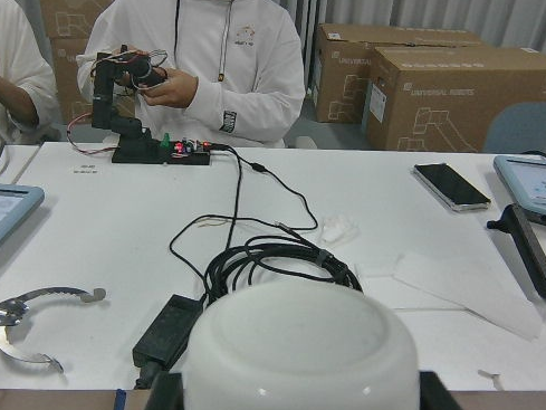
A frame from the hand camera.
is the camera less than 200 centimeters away from the spot at (212, 175)
Return a boolean.
Answer:
true
Can you tell me which is farther away, the spot at (324, 186) or the spot at (449, 20)?
Answer:
The spot at (449, 20) is the more distant one.
I'm checking: the spot at (142, 247) further than 100 centimeters from the camera? Return a boolean.
Answer:
false
Report the point-to-point distance between the spot at (324, 186) and the spot at (91, 268). In cm, please.
Answer:
approx 46.5 centimeters
